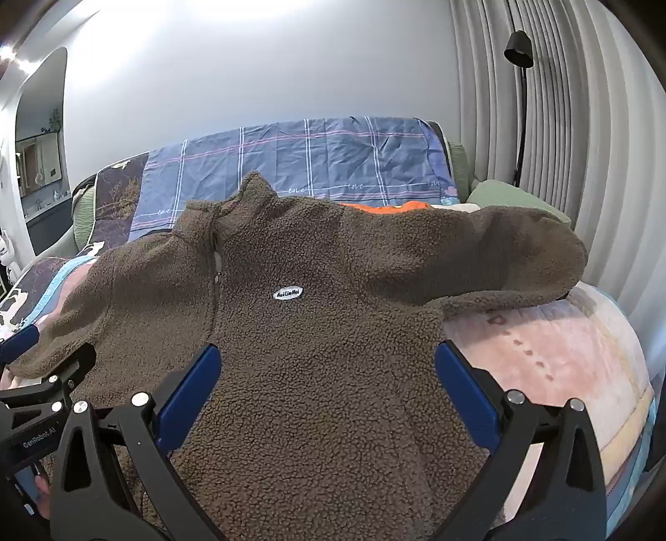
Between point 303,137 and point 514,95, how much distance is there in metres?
1.13

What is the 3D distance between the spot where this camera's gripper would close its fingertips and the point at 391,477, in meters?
0.11

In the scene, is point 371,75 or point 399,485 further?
point 371,75

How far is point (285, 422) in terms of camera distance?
0.19m

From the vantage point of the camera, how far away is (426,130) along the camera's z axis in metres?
1.17

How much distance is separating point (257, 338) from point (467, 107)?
1705 millimetres

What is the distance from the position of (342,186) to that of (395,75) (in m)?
0.81

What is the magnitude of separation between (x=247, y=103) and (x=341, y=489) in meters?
1.50

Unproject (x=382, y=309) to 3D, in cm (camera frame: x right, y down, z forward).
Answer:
(6.4, 4.4, 30.7)

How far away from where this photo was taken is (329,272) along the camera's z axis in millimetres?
353

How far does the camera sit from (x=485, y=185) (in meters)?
1.09

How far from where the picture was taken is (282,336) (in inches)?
11.85

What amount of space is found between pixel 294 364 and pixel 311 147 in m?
1.11

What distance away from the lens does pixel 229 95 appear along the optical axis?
1.07m

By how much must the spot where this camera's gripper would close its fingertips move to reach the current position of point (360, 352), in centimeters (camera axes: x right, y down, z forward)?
(3.1, 4.7, 13.0)

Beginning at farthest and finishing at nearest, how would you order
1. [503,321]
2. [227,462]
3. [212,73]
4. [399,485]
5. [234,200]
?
[212,73] → [234,200] → [503,321] → [227,462] → [399,485]

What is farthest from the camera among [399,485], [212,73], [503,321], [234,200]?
[212,73]

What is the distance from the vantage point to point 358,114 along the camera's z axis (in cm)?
121.4

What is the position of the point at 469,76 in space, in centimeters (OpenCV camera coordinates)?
(85.0, -119.2, 105.5)

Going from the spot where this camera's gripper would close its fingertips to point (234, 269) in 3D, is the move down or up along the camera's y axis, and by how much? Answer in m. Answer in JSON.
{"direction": "up", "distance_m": 0.041}

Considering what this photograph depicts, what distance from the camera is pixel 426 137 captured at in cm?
116.8

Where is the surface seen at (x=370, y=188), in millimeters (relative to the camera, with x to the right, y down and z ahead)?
(186, -385, 1131)

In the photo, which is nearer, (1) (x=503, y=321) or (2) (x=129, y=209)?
(1) (x=503, y=321)

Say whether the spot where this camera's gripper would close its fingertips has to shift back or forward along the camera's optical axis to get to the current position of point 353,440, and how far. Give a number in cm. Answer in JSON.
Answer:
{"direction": "forward", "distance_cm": 3.6}

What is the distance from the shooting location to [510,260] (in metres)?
0.34

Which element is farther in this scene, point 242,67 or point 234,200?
point 242,67

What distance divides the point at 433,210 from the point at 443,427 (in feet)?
0.88
